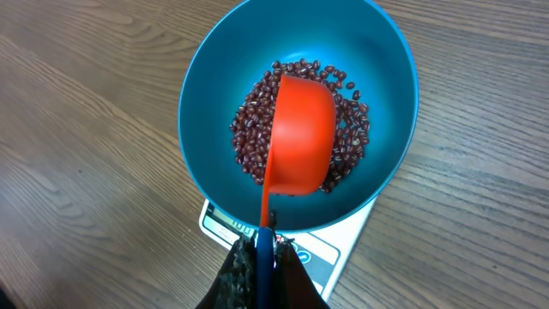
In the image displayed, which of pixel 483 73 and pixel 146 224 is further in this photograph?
pixel 146 224

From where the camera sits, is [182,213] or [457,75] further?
[182,213]

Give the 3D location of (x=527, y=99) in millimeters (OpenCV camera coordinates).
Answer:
(199, -42, 215)

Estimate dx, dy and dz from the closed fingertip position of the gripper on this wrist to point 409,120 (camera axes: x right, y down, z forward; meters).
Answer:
(0.077, -0.053, 0.061)

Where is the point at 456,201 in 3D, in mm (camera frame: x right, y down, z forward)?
(151, 39, 227)

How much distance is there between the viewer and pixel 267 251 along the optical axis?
8.1cm

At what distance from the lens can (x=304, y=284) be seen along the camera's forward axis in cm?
6.4

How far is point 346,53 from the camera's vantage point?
0.22 metres

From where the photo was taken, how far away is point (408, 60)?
0.504 ft

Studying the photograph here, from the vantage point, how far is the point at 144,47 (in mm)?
381

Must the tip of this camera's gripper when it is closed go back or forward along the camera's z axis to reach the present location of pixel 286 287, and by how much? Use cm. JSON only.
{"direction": "back", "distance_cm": 3.2}

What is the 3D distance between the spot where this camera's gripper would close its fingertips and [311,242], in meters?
0.17

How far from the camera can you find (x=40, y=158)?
451mm

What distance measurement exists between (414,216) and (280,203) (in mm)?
117

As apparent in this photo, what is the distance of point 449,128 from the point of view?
0.767ft

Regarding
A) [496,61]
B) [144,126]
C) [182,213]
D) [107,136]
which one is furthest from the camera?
[107,136]

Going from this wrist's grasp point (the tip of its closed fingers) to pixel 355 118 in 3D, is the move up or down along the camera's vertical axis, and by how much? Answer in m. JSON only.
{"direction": "up", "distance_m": 0.063}

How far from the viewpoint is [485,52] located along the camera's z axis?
0.23 meters

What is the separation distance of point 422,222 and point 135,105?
36.7 centimetres

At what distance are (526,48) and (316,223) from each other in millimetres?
220

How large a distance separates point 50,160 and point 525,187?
59.5 centimetres

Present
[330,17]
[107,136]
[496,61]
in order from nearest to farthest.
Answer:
1. [330,17]
2. [496,61]
3. [107,136]

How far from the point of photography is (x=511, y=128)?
0.714 feet

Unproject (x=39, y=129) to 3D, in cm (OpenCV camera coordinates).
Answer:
(-38.7, -4.0, 45.8)

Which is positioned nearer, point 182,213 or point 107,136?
point 182,213

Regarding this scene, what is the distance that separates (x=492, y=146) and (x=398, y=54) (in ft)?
0.42

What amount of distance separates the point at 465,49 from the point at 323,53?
0.397 feet
